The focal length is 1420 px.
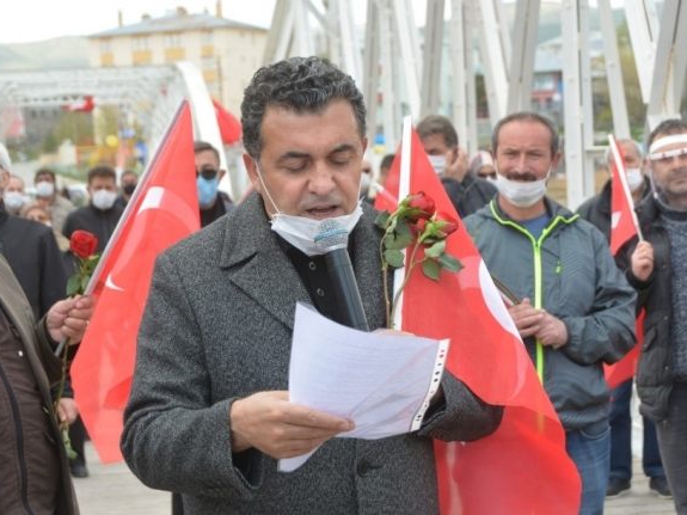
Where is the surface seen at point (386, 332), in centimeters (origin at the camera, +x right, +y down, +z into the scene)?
(8, 14, 257)

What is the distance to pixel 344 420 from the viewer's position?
2.55 meters

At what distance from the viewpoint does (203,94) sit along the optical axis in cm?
3028

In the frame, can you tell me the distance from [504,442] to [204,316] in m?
1.03

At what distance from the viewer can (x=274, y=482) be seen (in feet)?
9.56

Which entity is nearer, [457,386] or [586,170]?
[457,386]

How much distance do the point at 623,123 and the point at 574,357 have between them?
24.1 feet

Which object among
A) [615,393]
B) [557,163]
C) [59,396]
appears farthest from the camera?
[615,393]

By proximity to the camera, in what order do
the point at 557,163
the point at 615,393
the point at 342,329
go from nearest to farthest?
the point at 342,329 → the point at 557,163 → the point at 615,393

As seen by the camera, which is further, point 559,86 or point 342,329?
point 559,86

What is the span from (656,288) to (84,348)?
245 centimetres

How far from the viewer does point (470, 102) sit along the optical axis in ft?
60.4

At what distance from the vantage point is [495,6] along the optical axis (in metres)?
16.3

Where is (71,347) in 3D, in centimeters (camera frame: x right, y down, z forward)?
(-92, 30, 483)

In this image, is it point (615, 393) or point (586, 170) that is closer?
point (615, 393)

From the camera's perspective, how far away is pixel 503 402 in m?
3.42

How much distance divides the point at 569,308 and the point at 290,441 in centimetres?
268

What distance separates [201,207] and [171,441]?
6.05 m

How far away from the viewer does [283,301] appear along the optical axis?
2.97 metres

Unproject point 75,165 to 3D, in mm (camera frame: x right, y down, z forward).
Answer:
(-13638, -4688, 72615)

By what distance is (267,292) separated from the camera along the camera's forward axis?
297cm

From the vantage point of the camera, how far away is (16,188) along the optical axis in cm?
1569

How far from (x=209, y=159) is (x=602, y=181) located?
506cm
